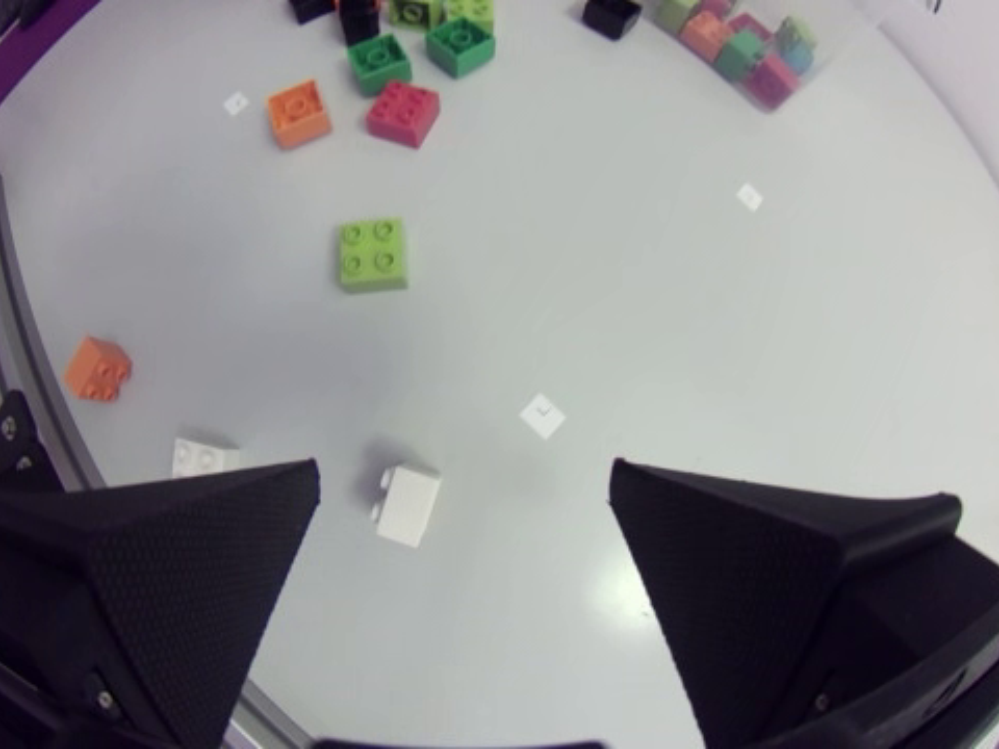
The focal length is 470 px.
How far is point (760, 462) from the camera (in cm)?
22.6
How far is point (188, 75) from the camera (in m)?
0.27
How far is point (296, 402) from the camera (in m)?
0.23
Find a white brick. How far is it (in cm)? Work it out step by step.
Position in the image: (411, 502)
Edges: (379, 496), (431, 511)
Apparent size = √((431 - 379)² + (511 - 496)²) = 54 px
Actual size ≈ 2.3 cm
Distance from the camera = focal length × actual size / apparent size = 470 × 2.3 / 54 = 20.0 cm
